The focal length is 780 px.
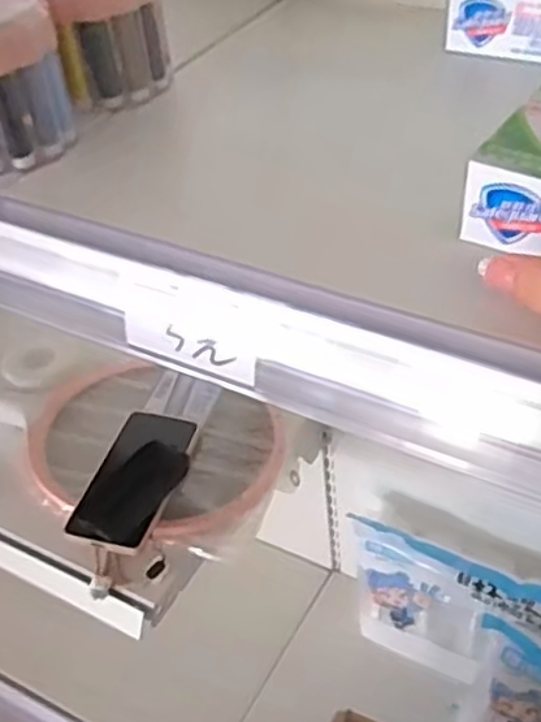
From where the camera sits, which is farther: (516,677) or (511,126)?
(516,677)

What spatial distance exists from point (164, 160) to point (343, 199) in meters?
0.106

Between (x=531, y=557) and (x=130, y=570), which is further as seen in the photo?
(x=531, y=557)

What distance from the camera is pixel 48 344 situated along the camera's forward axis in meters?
0.897

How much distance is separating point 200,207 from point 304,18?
0.195m

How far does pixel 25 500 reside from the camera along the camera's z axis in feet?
2.521

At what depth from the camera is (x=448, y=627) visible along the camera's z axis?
984 millimetres

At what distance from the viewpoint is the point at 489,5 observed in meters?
0.463

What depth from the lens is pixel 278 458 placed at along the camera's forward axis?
77.9 centimetres

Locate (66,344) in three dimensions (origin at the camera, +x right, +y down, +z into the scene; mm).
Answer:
(-232, -16, 904)

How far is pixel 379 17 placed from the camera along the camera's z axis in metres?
0.560

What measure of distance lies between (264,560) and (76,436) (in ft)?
1.492

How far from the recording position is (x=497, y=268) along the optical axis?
0.959 ft

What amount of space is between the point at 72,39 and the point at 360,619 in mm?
812

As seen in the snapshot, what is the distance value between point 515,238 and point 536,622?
0.632 m

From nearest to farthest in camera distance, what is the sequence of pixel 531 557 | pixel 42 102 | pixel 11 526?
pixel 42 102, pixel 11 526, pixel 531 557

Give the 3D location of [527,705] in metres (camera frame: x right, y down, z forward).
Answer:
(0.277, 0.373, 0.802)

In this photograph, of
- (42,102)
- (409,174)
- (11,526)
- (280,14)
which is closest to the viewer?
(42,102)

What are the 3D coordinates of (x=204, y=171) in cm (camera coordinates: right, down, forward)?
(-3.7, -10.7, 46.2)

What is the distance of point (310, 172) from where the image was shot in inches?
18.94

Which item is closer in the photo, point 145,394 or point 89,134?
point 89,134

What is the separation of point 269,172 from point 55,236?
0.457ft

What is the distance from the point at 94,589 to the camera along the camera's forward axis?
67.6 cm
